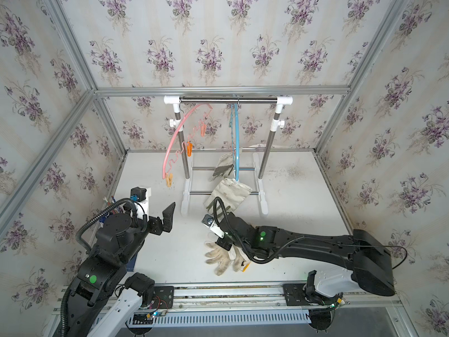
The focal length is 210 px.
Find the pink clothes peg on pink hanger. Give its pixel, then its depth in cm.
(203, 127), 92.6 cm
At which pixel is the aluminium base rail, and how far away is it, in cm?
(247, 295), 76.5 cm
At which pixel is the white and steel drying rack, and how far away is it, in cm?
(175, 101), 70.2 cm
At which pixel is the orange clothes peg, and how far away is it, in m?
(189, 149), 0.872 m
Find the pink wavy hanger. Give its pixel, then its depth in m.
(164, 159), 0.725 m
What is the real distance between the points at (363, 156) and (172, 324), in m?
1.03
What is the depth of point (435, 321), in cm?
63.5
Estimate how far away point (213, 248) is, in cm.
85.3
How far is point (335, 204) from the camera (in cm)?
101.2
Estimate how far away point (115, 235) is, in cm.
42.9
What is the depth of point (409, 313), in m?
0.72
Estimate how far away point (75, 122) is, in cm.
79.5
